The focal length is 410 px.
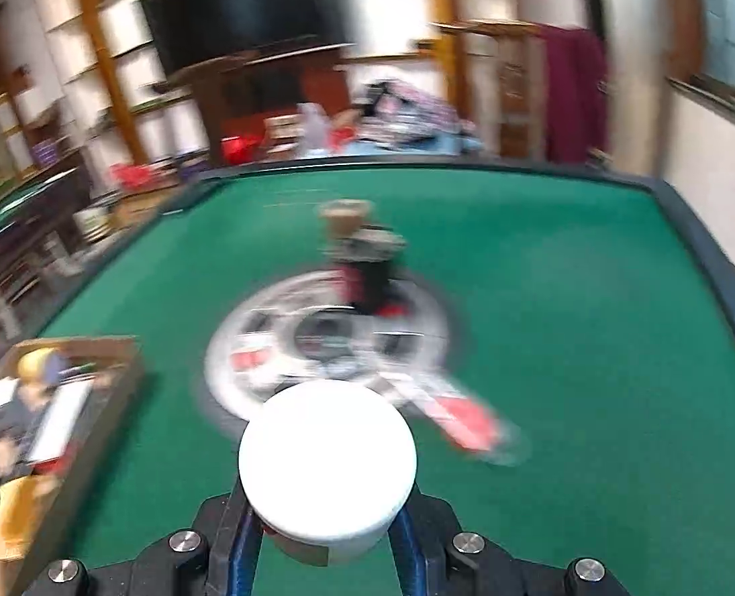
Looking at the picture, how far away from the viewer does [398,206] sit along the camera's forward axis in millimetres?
527

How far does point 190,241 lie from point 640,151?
1922mm

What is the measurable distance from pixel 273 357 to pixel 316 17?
6.812 ft

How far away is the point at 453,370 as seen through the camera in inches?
11.65

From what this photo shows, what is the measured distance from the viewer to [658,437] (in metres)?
0.222

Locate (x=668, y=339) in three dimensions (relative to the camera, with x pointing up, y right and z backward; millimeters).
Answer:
(-25, 266, -290)

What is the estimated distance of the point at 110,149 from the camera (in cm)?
251.9

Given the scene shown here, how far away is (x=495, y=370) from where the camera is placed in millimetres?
291

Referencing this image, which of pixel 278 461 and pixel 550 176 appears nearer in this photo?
pixel 278 461

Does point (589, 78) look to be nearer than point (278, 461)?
No

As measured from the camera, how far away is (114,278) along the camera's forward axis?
50.0 centimetres

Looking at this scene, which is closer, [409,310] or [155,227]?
[409,310]

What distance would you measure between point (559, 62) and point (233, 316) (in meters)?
1.084

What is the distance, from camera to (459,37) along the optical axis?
5.613ft

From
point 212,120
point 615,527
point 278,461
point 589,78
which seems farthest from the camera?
point 212,120

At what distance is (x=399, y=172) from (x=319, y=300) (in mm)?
334

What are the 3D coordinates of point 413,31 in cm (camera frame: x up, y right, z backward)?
(139.3, 27.6, -180.5)

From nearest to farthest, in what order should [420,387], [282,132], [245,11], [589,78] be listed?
1. [420,387]
2. [589,78]
3. [245,11]
4. [282,132]

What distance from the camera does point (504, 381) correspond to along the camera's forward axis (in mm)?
282

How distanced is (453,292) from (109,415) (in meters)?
0.315

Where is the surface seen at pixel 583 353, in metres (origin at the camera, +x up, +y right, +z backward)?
(-0.038, 0.172, -0.292)

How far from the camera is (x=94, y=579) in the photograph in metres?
0.053

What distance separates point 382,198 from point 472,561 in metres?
0.523
